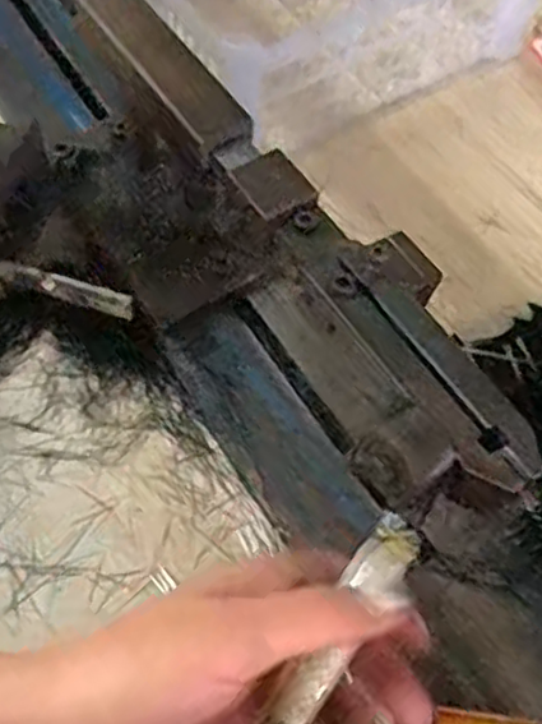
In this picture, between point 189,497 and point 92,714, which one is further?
point 189,497

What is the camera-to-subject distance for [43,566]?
0.431 metres

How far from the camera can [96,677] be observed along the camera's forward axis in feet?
0.880

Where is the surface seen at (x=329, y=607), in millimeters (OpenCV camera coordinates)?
(19, 82, 281)

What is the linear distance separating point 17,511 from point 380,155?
0.327 meters

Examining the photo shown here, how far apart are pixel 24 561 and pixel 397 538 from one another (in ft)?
0.727

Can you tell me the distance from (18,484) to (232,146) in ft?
0.729

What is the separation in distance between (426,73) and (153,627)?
47.1cm

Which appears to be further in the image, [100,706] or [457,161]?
[457,161]

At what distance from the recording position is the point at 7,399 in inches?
18.44

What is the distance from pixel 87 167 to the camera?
18.64 inches

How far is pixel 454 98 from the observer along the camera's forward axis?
592 mm

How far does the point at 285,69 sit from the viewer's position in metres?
0.477

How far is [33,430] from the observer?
46.2 cm

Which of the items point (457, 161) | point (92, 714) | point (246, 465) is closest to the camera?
point (92, 714)

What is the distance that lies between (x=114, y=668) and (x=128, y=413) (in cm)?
21.7

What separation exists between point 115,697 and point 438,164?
413mm

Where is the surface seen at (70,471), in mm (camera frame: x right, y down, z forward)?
(-113, 62, 455)

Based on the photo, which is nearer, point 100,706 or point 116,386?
point 100,706

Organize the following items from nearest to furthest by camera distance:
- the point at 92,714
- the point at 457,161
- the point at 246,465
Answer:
the point at 92,714 < the point at 246,465 < the point at 457,161

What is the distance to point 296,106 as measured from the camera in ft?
1.729

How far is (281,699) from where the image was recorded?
11.76 inches

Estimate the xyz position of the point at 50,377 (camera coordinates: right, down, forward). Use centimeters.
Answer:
(-13.2, 0.9, 47.8)
